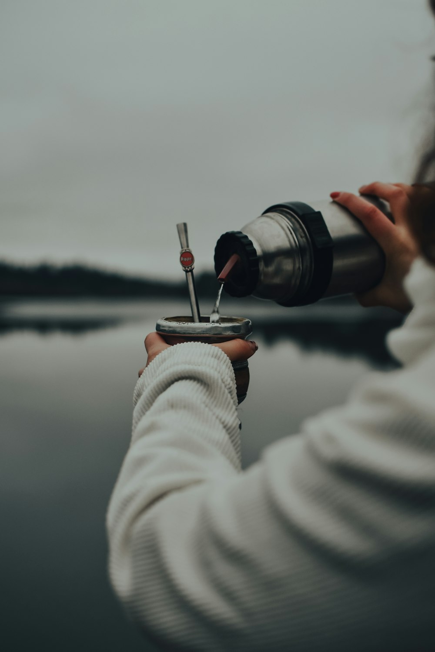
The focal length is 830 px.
> What's the distance between the stainless steel thermos at [302, 254] and the spot at pixel [319, 437], in inches? Tell me briefly.
About 12.5 inches, straight-line.
> What's the distance between the spot at pixel [293, 559] and the metal straw at [189, 268], in inches? Tell me briefly.
About 17.5 inches, straight-line.
> What's the distance between the spot at pixel [188, 510] and the spot at pixel [379, 274], in inches? Tell me briefly.
About 14.6 inches, straight-line.
> Report the depth value at the spot at pixel [319, 437]. (Unit: inches) Tell me briefly.
It's 20.5 inches away.
> Give the depth of the stainless steel thermos relative to the camera. (Unit: inches) Tell me briefly.
Roughly 31.7 inches.
> Which is closer to where the photo was taken from, the spot at pixel [293, 559] or the metal straw? Tell me briefly.
That's the spot at pixel [293, 559].
> What is the depth separation between the spot at pixel [188, 510] and the spot at pixel [379, 274], the farther of the two, in inches? Tell me briefly.
10.6 inches farther.
